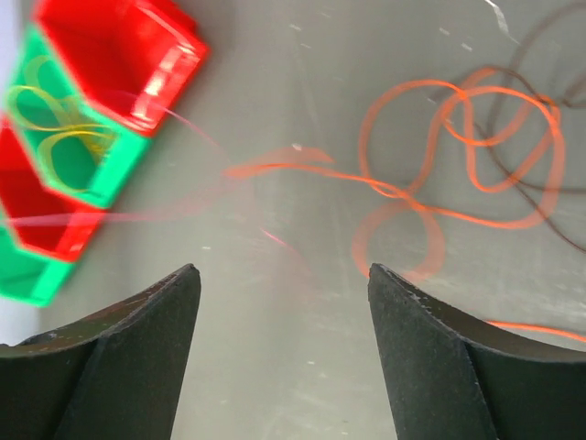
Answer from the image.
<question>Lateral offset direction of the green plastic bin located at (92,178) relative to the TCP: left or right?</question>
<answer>Left</answer>
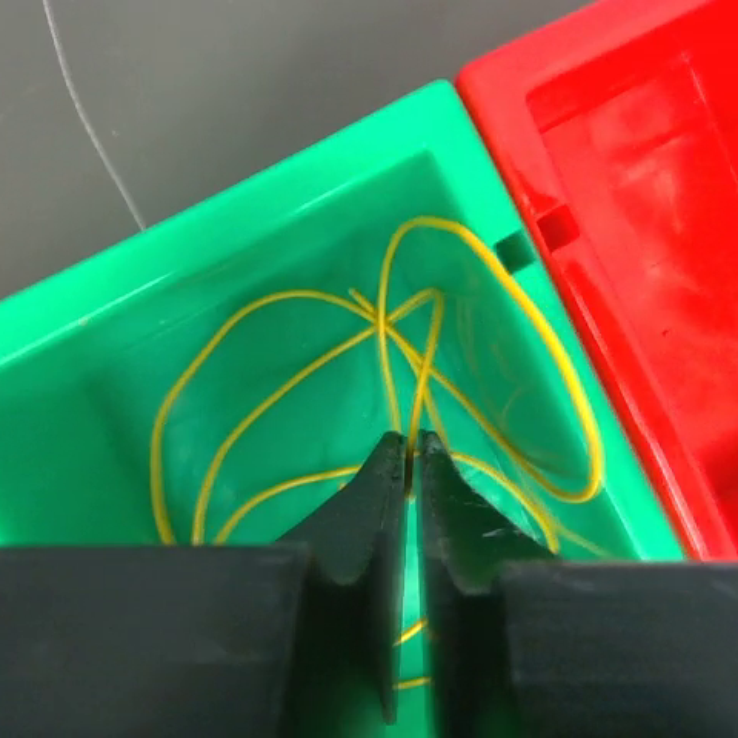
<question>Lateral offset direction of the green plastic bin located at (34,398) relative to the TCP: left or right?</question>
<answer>Left</answer>
